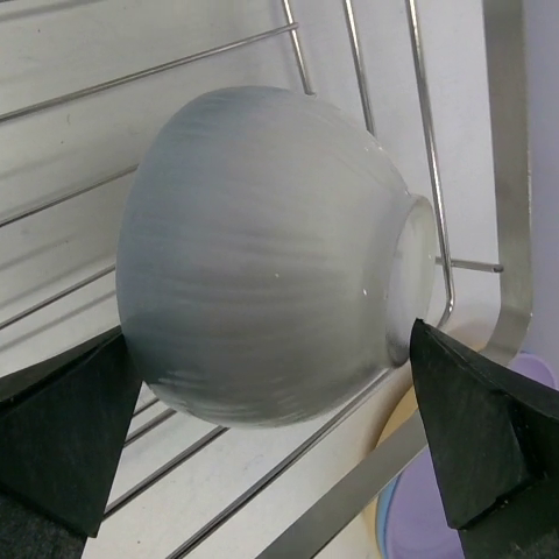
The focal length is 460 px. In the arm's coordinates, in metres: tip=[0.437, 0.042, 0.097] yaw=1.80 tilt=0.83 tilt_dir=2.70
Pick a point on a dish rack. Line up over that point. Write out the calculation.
Dish rack: pixel (386, 466)
Spot straight below the gripper: (277, 334)
Offset right in the image ≈ 0.032 m
Offset up in the image ≈ -0.051 m
Image right, in the arm's axes = (cos(yaw), sin(yaw)) = (cos(1.80), sin(1.80)) = (-0.227, 0.974)
Image up, in the arm's axes = (-sin(yaw), cos(yaw)) = (-0.974, -0.227)
Move = offset right * image right + offset up * image up = 0.032 * (-0.227, 0.974) + (-0.051) * (-0.974, -0.227) = (0.042, 0.043) m
Goal = tip + move = (0.437, 0.042) + (0.042, 0.043) = (0.479, 0.085) m
Length of the move = sqrt(0.042^2 + 0.043^2) = 0.060 m
Lined up already (within 0.02 m)? 0.060 >= 0.02, so no
